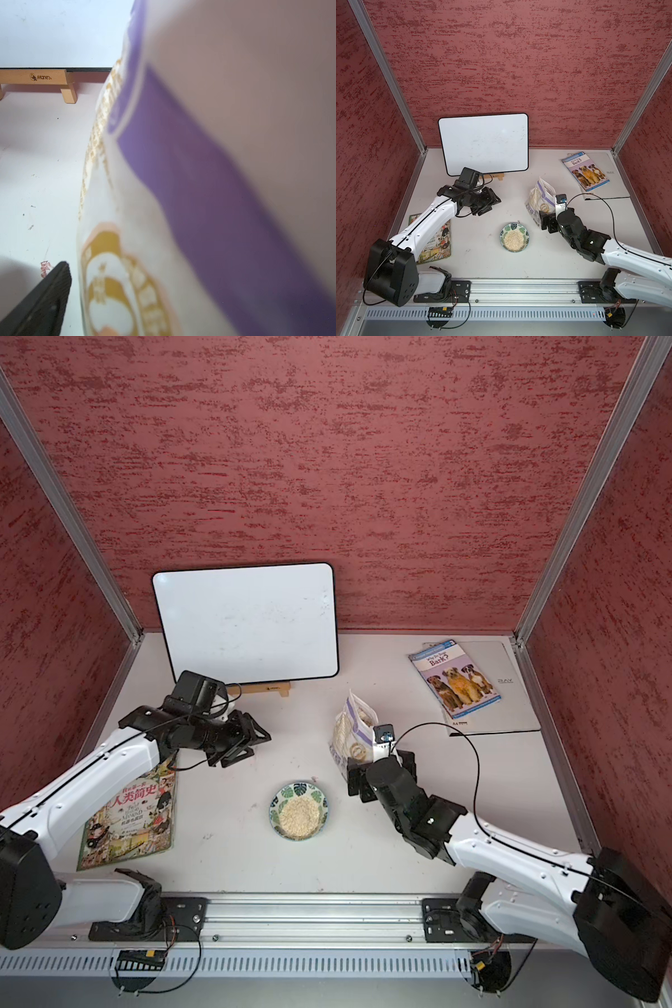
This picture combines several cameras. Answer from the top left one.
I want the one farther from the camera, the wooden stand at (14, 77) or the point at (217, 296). The wooden stand at (14, 77)
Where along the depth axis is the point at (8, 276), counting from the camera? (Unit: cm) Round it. About 17 centimeters
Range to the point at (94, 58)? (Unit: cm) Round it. About 27 centimeters
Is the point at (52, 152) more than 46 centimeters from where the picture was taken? Nope
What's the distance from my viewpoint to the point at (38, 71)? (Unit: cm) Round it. About 26 centimeters
